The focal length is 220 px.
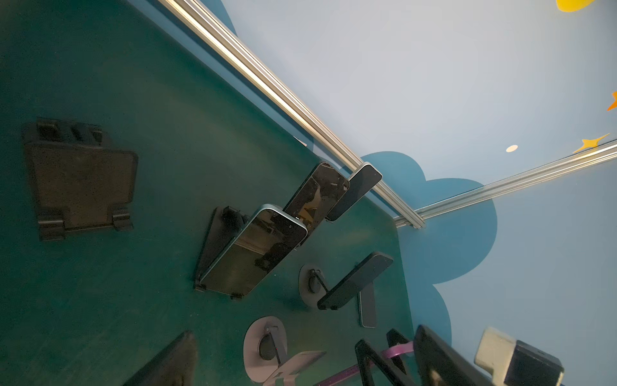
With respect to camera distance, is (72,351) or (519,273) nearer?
(72,351)

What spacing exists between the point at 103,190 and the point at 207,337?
20.1 cm

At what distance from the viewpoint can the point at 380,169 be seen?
678 millimetres

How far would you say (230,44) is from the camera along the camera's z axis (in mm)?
362

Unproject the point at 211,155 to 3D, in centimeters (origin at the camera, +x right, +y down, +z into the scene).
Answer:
(-15.9, -9.3, 37.3)

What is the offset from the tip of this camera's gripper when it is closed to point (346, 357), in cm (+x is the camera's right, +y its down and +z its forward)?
(9.1, 23.6, 36.7)

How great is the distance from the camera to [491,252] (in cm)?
68.0

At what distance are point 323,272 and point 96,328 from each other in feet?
1.222

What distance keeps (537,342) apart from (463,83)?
24.73 inches

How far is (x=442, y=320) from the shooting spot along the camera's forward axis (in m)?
0.699

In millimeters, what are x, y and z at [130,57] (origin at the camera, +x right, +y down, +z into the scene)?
(-259, -218, 323)

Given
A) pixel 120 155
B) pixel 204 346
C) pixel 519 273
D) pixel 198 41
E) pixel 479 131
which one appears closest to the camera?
pixel 120 155

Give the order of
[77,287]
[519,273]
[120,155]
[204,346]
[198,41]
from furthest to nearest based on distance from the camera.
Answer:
[519,273] > [198,41] > [204,346] > [77,287] > [120,155]

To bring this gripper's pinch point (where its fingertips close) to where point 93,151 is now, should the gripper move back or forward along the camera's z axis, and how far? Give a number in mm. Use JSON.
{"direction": "forward", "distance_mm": 85}

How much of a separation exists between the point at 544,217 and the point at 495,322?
31.9 cm

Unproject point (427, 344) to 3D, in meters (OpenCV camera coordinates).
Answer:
(0.047, 0.047, 0.083)

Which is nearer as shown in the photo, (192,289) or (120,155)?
(120,155)

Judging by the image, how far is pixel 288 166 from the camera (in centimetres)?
51.4

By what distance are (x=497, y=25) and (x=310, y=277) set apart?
54.3cm

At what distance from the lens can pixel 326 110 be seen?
516mm

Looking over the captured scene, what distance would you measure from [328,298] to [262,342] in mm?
123

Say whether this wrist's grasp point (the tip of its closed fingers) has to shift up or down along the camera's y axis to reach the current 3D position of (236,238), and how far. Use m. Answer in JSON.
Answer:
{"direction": "up", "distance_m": 0.024}

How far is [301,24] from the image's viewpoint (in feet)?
1.238

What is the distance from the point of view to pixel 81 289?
21.8 centimetres

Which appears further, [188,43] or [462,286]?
[462,286]

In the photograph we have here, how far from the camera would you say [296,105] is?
455 mm

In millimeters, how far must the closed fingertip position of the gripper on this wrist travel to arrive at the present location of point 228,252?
184
